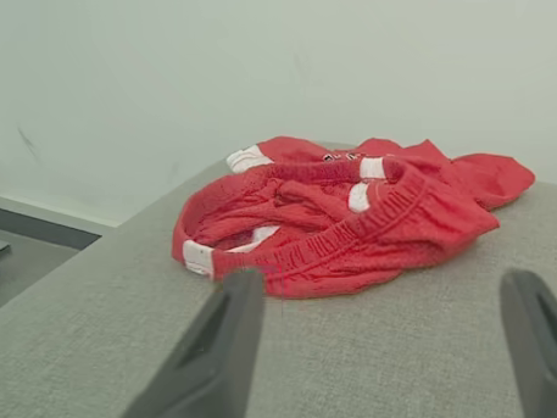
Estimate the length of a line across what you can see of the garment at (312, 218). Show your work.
Actual span: about 20.0 cm
Edge pixels: (179, 215), (498, 223)
Span in the image = sqrt((498 - 179)^2 + (223 - 215)^2) = 319 px
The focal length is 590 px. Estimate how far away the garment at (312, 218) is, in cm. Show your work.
Depth = focal length * actual span / span in the image = 590 * 20.0 / 319 = 37.0 cm
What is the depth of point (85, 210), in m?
0.948
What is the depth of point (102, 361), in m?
0.293
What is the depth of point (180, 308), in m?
0.326
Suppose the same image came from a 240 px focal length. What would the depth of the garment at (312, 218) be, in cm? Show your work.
Depth = focal length * actual span / span in the image = 240 * 20.0 / 319 = 15.0 cm
